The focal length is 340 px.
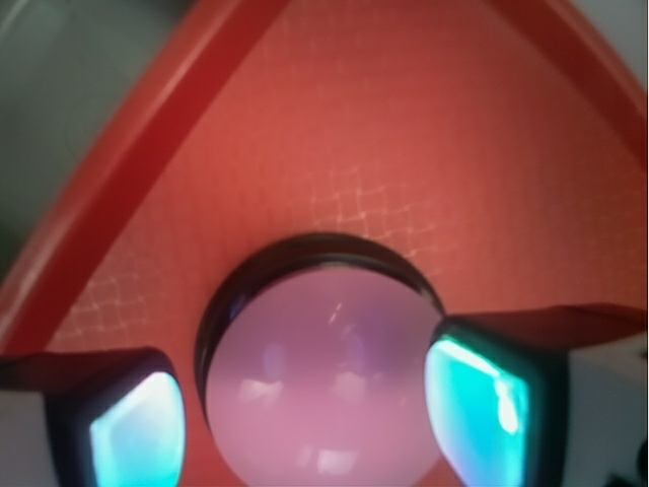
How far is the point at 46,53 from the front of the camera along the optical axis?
0.13 meters

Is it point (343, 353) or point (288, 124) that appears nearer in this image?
point (343, 353)

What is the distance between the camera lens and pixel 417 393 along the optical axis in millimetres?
92

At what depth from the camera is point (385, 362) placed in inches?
3.57

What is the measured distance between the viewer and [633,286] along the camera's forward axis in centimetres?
13.7

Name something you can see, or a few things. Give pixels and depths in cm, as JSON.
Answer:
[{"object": "dome", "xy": [325, 391], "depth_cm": 8.9}]

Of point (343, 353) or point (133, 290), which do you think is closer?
point (343, 353)

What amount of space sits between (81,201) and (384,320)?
0.315 ft

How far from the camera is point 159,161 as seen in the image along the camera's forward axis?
11.2cm

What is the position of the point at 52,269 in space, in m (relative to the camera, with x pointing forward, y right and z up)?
(0.100, -0.080, -0.007)

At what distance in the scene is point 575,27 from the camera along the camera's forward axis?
0.12m

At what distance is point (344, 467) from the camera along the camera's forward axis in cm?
9.1

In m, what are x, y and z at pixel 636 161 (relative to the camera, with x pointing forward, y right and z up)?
(0.135, 0.148, 0.039)

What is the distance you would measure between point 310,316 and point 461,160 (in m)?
0.09

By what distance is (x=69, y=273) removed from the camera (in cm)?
10.7

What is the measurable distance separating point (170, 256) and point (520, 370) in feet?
0.35

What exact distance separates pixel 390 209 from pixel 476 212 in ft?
0.11
